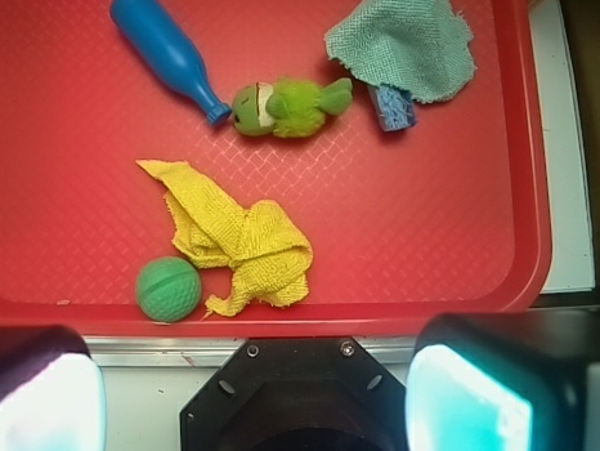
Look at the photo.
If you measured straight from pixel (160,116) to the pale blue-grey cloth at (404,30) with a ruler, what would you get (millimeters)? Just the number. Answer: 179
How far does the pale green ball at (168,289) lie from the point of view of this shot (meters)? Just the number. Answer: 0.259
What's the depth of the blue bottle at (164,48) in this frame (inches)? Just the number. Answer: 10.9
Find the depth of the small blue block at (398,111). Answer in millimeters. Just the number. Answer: 295
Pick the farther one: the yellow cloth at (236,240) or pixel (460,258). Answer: pixel (460,258)
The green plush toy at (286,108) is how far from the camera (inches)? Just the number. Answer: 10.8
